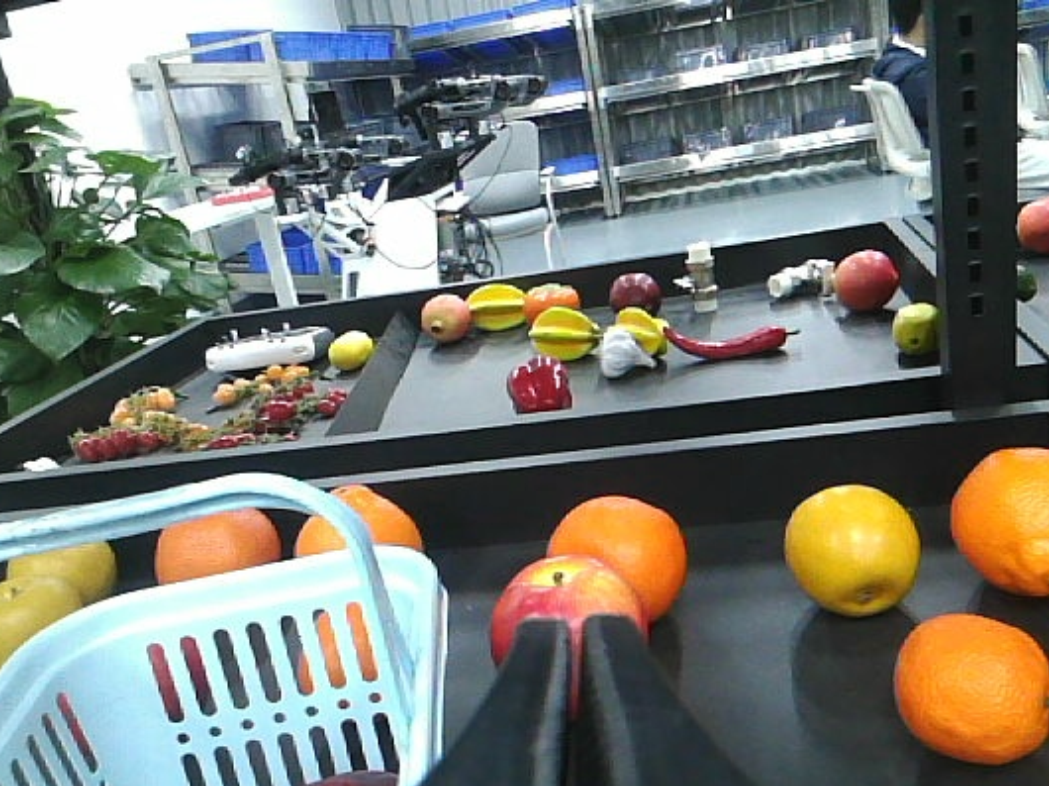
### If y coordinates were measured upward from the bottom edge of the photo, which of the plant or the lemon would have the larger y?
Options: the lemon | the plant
the plant

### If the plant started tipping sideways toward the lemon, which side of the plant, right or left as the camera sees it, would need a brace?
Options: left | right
right

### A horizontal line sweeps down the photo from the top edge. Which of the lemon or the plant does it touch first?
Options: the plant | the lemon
the plant

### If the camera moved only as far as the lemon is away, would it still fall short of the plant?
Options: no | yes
yes

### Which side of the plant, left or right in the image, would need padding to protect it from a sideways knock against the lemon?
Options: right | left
right

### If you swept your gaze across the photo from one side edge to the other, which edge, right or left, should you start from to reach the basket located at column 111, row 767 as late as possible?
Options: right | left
right

